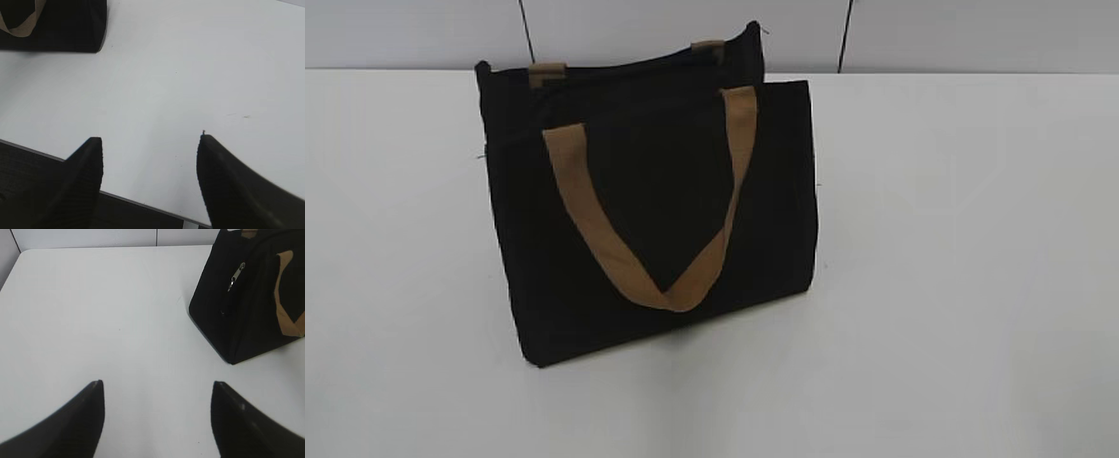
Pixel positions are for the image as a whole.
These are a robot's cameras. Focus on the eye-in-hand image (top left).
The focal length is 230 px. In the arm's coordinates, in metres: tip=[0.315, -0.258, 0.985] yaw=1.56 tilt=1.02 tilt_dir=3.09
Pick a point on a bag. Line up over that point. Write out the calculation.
Bag: at (57, 26)
Going straight down, the gripper lands at: (136, 221)
Error right in the image ≈ -0.141 m
Error up in the image ≈ 0.293 m
Image right, in the arm's axes = (cos(yaw), sin(yaw)) = (cos(1.56), sin(1.56)) = (0.011, 1.000)
Image up, in the arm's axes = (-sin(yaw), cos(yaw)) = (-1.000, 0.011)
Move = error right · image right + error up · image up = -0.141 · (0.011, 1.000) + 0.293 · (-1.000, 0.011) = (-0.295, -0.138) m
Target = tip + move = (0.315, -0.258) + (-0.295, -0.138) = (0.020, -0.396) m
Distance to move = √((-0.295)² + (-0.138)²) = 0.326 m
Lined up already (within 0.02 m)? 0.326 ≥ 0.02, so no
